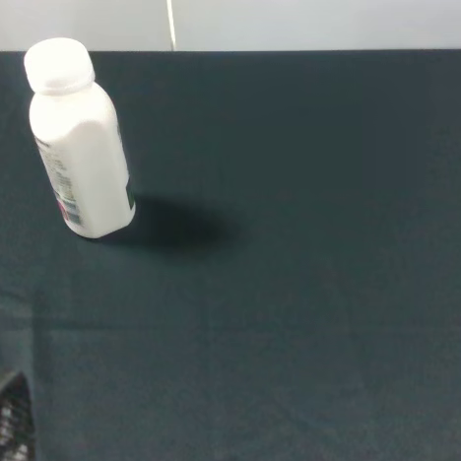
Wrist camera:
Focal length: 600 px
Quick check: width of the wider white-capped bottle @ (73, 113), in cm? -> Something like 5.6 cm.
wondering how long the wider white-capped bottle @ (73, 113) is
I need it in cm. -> I'd say 15.3 cm.
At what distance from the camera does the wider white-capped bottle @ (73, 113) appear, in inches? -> Looks like 15.6 in.
